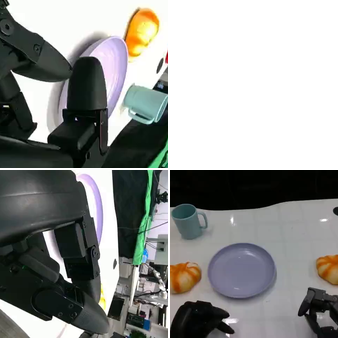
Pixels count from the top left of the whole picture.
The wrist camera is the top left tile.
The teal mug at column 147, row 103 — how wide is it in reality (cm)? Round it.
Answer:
About 11 centimeters.
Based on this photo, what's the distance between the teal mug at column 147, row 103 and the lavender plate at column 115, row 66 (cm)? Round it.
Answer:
About 18 centimeters.
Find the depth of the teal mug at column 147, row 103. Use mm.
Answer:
About 539 millimeters.
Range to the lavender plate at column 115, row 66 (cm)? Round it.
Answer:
About 41 centimeters.
